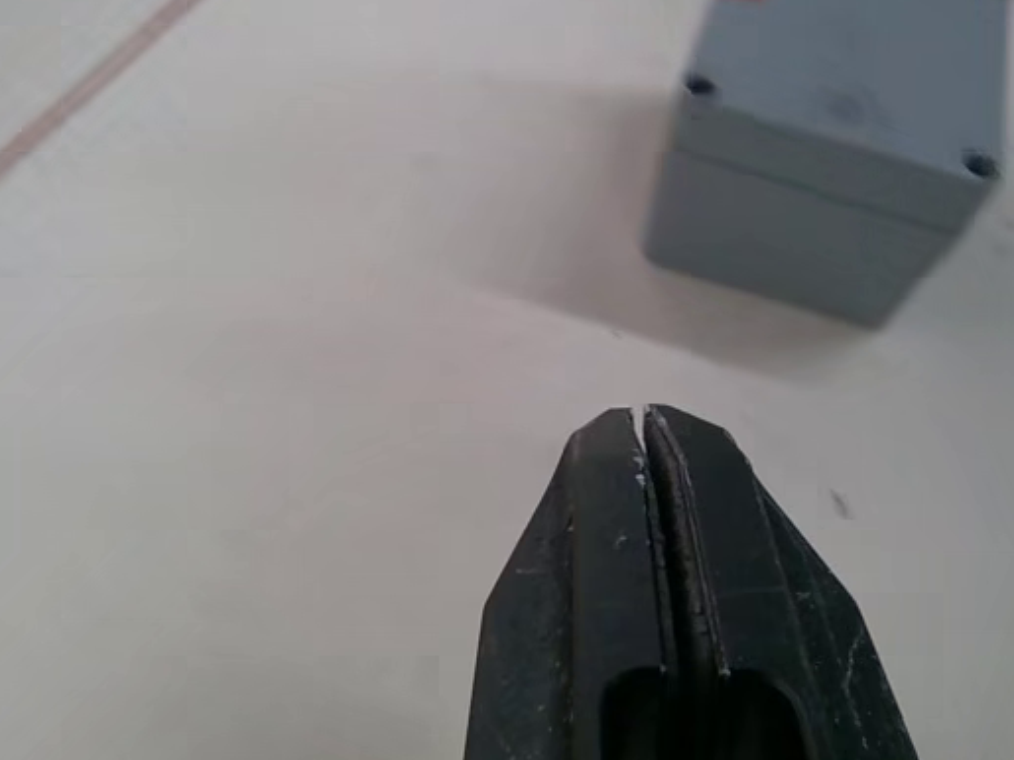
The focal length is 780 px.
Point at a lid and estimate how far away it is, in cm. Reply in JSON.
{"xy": [841, 60], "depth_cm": 17.9}
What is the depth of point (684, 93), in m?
0.17
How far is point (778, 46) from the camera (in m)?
0.18
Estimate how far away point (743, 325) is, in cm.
21.0
